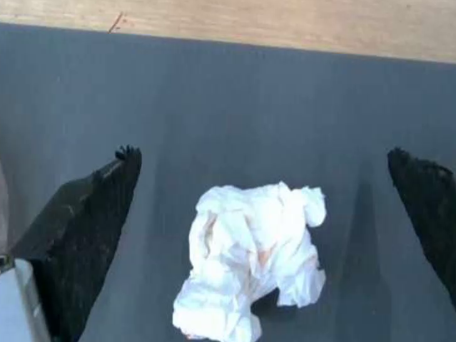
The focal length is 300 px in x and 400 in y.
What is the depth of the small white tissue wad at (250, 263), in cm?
10.4
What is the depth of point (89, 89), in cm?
14.3
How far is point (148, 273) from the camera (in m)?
0.117
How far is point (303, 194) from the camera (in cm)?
10.2
